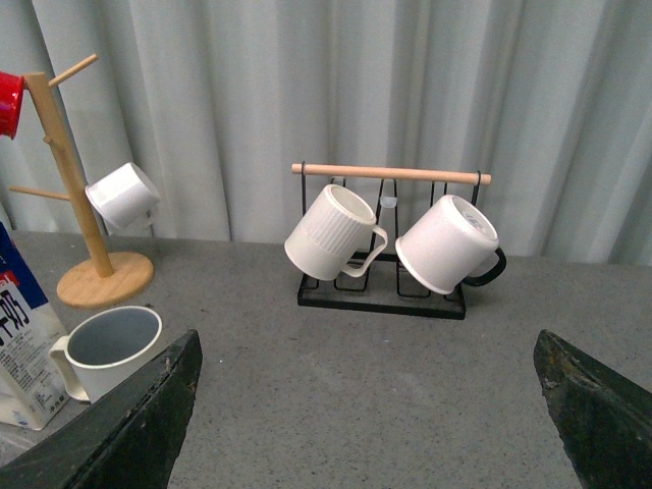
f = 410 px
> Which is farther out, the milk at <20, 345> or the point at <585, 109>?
The point at <585, 109>.
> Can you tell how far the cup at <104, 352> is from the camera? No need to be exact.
Approximately 41 cm.
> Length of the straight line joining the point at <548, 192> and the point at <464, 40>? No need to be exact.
Approximately 26 cm.
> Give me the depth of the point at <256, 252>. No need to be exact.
Approximately 68 cm.
